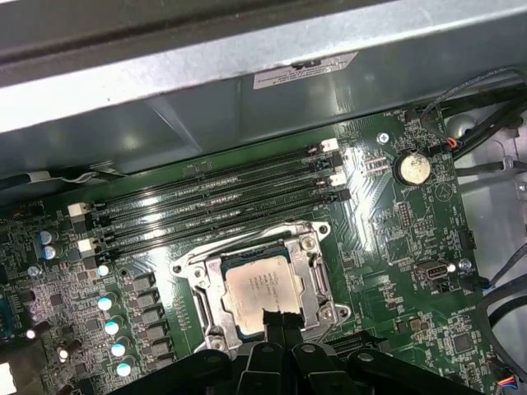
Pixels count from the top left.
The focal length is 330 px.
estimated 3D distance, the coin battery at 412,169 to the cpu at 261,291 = 0.12m
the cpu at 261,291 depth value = 0.20m
